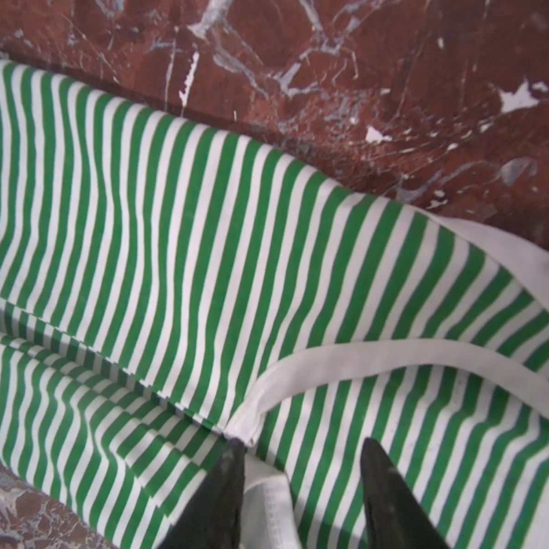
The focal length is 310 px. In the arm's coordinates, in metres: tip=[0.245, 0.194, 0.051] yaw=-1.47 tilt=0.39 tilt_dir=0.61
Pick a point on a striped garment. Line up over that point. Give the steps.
Striped garment: pixel (131, 282)
Spot straight below the gripper: (312, 393)
Gap right in the image ≈ -0.084 m
Gap up in the image ≈ 0.041 m
Image right, in the arm's axes = (cos(yaw), sin(yaw)) = (cos(-1.47), sin(-1.47)) = (0.101, -0.995)
Image up, in the arm's axes = (-sin(yaw), cos(yaw)) = (0.995, 0.101)
Move = gap right × image right + gap up × image up = -0.084 × (0.101, -0.995) + 0.041 × (0.995, 0.101) = (0.032, 0.088) m
New position = tip + move = (0.245, 0.194) + (0.032, 0.088) = (0.277, 0.282) m
Distance to move = √(0.032² + 0.088²) = 0.094 m
Lined up before the move (within 0.02 m)? 0.094 ≥ 0.02, so no
